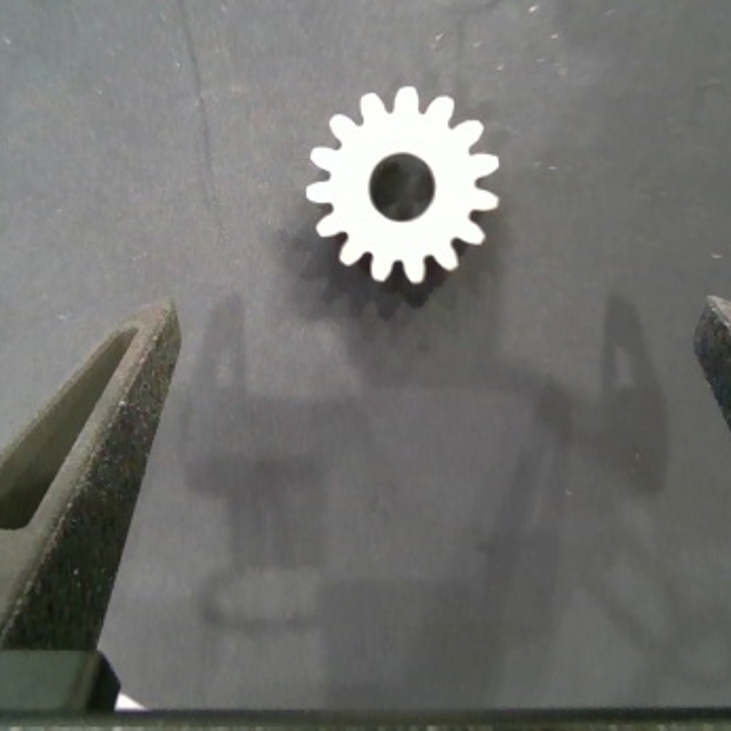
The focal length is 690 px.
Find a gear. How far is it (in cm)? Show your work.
Pixel: (404, 142)
Endpoints: (402, 89), (402, 263)
Size in the image = 263 − 89 = 174 px
Actual size ≈ 3.8 cm
Distance = focal length × actual size / size in the image = 690 × 3.8 / 174 = 15.1 cm
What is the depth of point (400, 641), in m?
0.20
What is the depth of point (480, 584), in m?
0.19
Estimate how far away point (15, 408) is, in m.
0.19
